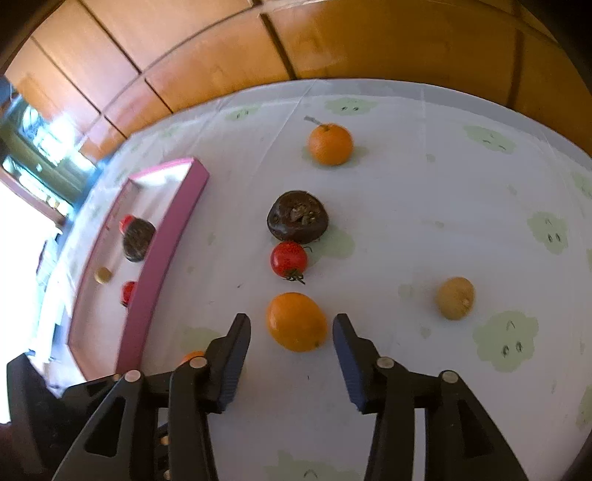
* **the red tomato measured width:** 1.0 inches
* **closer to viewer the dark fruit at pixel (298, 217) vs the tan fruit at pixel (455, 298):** The tan fruit
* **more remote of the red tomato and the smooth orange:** The red tomato
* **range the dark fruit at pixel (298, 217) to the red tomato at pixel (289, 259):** 1.3 inches
